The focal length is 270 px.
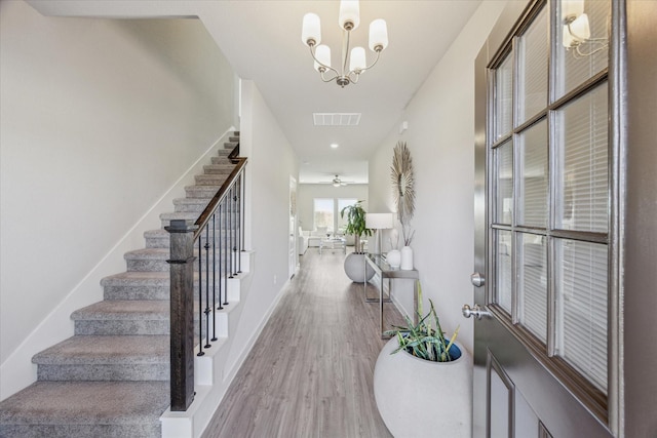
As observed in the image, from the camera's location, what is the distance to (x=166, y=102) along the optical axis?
3.01 m

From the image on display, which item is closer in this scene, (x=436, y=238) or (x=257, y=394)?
(x=257, y=394)

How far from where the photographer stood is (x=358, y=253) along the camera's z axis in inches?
203

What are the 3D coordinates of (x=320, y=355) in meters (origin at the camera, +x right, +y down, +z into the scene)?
(-0.07, 1.25, 2.46)

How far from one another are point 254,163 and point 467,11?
2103 millimetres

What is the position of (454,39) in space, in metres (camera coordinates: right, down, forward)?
(0.92, -1.32, 1.97)

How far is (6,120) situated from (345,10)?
1984 mm

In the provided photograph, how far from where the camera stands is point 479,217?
108 cm

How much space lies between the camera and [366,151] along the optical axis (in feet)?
18.3

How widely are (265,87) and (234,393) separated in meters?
2.77

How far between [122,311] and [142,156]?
4.92 ft

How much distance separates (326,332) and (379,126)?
293cm

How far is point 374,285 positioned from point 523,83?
14.4ft

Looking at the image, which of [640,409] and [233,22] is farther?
[233,22]

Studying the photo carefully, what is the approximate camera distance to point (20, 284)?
1617mm

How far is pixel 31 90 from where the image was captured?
1.65 meters

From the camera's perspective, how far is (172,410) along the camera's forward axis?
57.7 inches

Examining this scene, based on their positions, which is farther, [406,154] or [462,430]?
[406,154]

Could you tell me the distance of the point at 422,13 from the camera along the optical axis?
1733mm

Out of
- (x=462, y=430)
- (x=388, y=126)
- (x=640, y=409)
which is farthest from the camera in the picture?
(x=388, y=126)

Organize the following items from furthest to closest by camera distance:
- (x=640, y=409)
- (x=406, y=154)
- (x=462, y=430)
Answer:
(x=406, y=154), (x=462, y=430), (x=640, y=409)

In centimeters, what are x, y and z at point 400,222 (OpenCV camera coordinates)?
(94, 4, 348)

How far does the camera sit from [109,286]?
2223 millimetres
